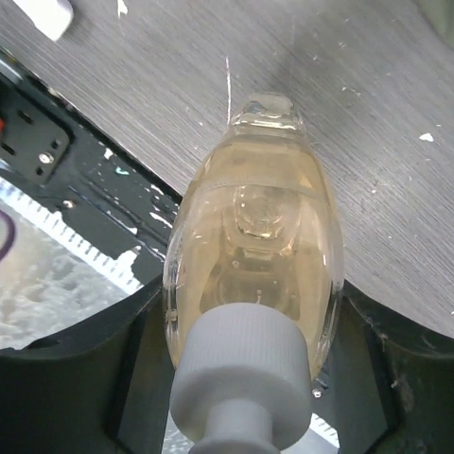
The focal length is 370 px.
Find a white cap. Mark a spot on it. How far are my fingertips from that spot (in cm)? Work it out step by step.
Where the fingertips would meet: at (251, 275), depth: about 14.9 cm
White cap: at (241, 396), depth: about 7.0 cm
Forward = object depth - fingertip depth = 7.0 - 14.9 = -7.9 cm
Right of the fingertips: about -0.1 cm
Down from the fingertips: about 1.3 cm
Total distance = sqrt(forward^2 + right^2 + down^2) = sqrt((-7.9)^2 + (-0.1)^2 + 1.3^2) = 8.0 cm
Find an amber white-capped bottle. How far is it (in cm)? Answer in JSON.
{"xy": [254, 270], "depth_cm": 9.3}
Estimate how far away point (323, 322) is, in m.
0.100
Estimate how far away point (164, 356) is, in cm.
11.4
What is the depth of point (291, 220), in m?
0.100
